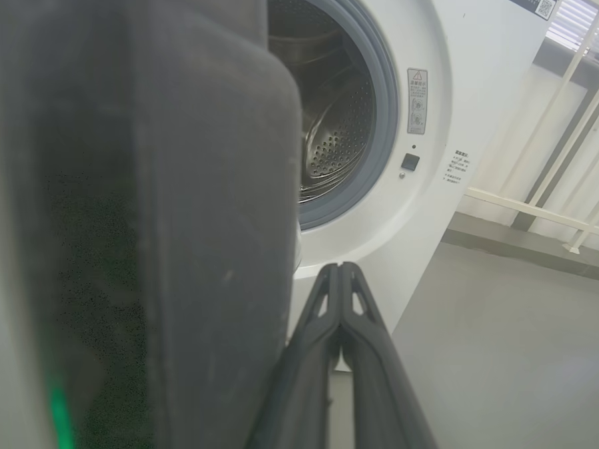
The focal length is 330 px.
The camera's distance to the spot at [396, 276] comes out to 50.7 centimeters.
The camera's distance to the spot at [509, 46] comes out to 33.5 centimeters.
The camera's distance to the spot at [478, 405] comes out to 63.1 centimeters.
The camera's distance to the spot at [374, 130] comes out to 41.4 centimeters.
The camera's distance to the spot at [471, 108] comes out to 37.5 centimeters.
